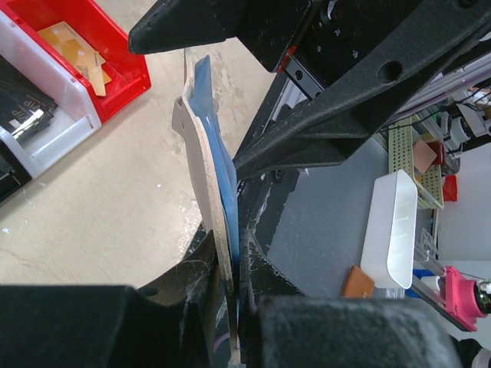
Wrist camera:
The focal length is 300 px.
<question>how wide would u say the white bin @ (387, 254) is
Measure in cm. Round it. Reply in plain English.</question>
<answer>13 cm or so.</answer>
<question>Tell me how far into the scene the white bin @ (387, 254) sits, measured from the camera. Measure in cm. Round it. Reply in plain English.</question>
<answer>70 cm from the camera.</answer>
